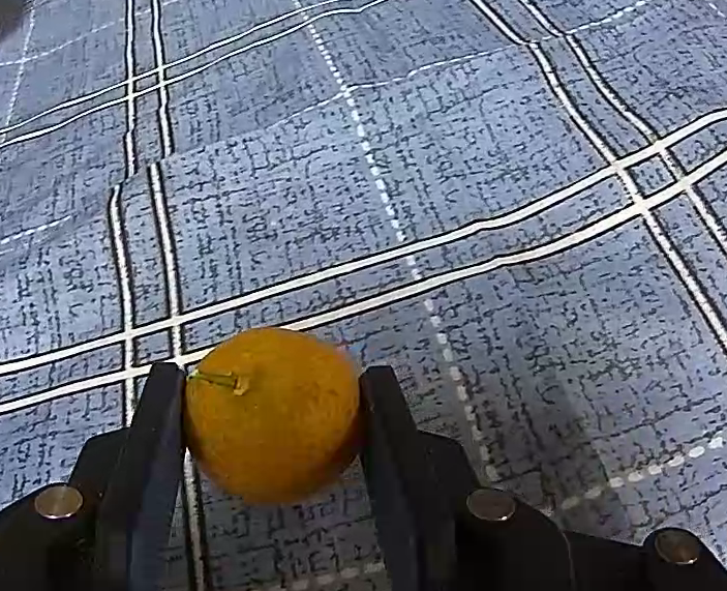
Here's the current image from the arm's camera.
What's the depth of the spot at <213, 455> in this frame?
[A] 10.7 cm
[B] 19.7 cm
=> [A] 10.7 cm
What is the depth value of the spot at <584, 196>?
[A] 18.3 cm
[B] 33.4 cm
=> [A] 18.3 cm
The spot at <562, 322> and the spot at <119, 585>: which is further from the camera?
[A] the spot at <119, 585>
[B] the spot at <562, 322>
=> [B] the spot at <562, 322>
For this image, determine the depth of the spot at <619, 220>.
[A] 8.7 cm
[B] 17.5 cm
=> [B] 17.5 cm
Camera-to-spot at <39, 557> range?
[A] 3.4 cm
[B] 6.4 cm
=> [B] 6.4 cm
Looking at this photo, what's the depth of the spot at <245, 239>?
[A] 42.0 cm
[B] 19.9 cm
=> [B] 19.9 cm
